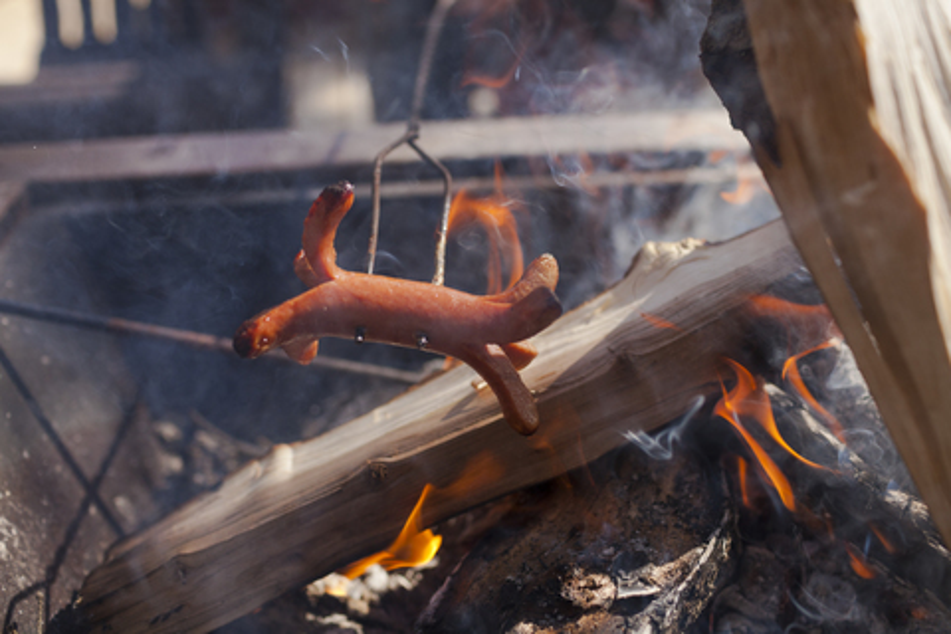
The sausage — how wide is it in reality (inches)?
1in
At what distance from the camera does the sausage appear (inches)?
10in
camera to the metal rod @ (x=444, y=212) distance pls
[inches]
13in
